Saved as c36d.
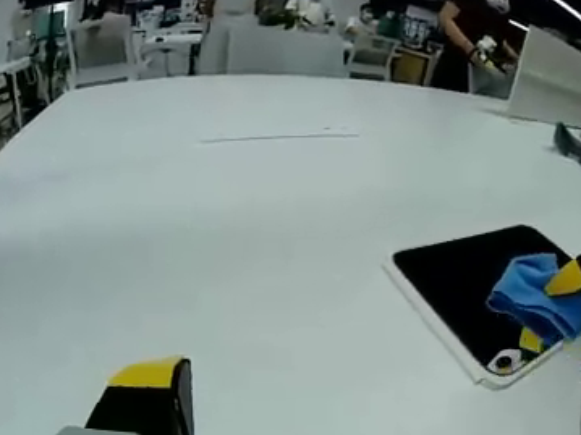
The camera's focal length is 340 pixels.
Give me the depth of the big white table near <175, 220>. 372 millimeters, roughly.
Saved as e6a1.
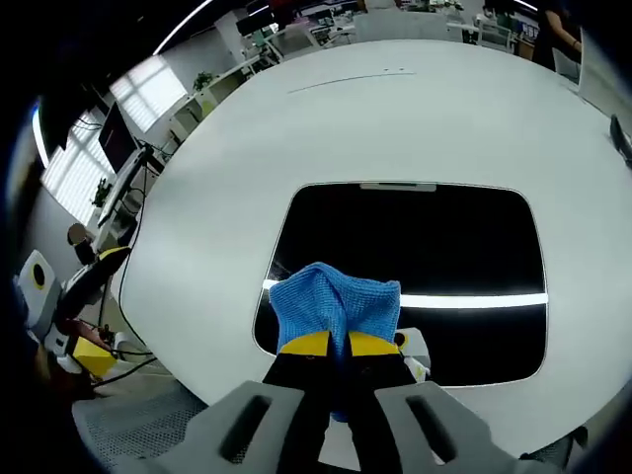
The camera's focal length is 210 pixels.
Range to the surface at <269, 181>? 244 millimeters from the camera.
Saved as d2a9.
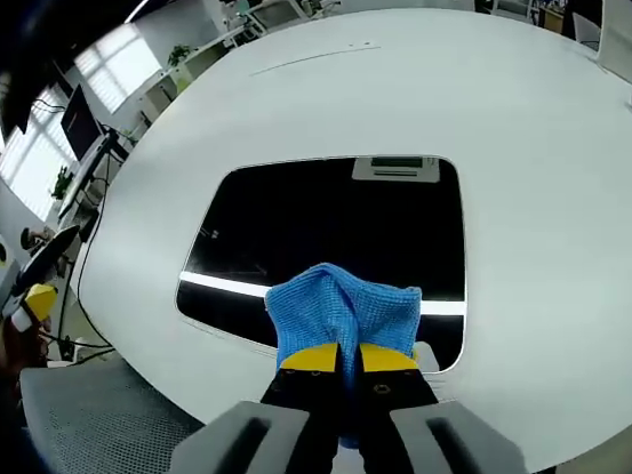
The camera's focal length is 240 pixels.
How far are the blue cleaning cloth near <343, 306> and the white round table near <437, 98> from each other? Somewhere around 257 millimeters.
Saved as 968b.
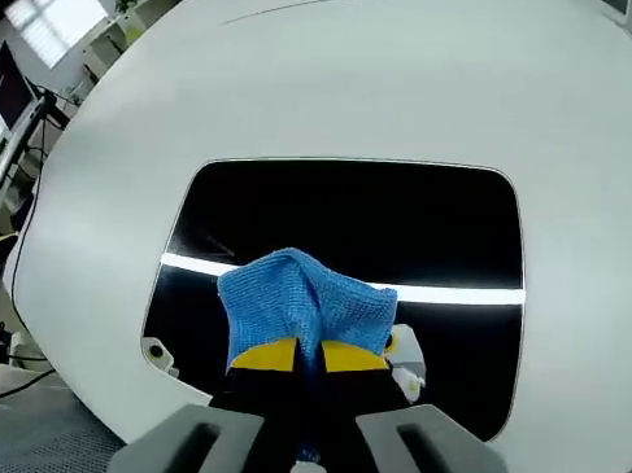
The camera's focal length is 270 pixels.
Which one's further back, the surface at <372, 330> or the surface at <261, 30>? The surface at <261, 30>, it's more distant.
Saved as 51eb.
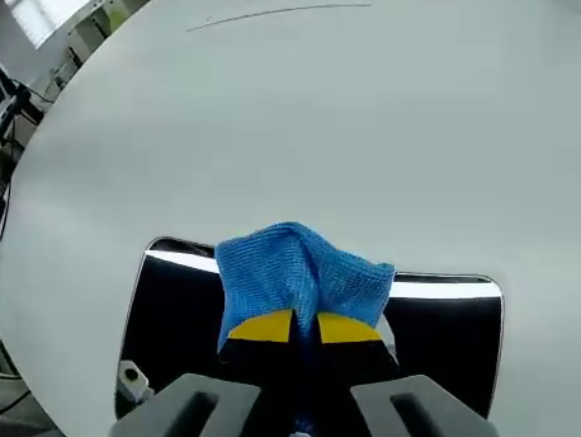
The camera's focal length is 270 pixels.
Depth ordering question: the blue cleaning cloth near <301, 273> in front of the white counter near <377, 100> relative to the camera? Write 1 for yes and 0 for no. 1
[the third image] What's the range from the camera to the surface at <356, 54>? Roughly 352 millimeters from the viewpoint.
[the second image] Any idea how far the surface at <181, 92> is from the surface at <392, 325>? That's roughly 5171 millimeters.
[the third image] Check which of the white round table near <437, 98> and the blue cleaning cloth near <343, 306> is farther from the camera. The white round table.
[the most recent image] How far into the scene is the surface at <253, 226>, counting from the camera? Maybe 169 millimeters.
